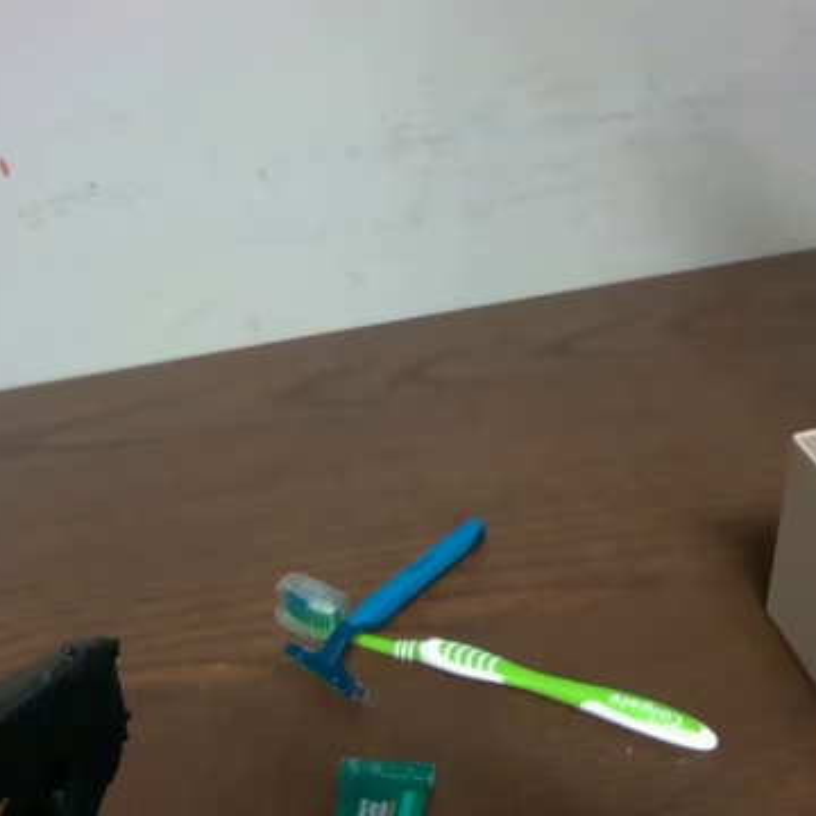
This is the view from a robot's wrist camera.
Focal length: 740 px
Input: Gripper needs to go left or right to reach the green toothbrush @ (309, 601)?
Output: Left.
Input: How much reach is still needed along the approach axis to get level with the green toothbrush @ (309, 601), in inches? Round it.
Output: About 7in.
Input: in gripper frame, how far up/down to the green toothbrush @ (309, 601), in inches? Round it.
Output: Down 6in.
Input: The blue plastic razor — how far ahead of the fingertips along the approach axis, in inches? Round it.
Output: About 8in.
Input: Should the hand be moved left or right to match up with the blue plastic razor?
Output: Left.
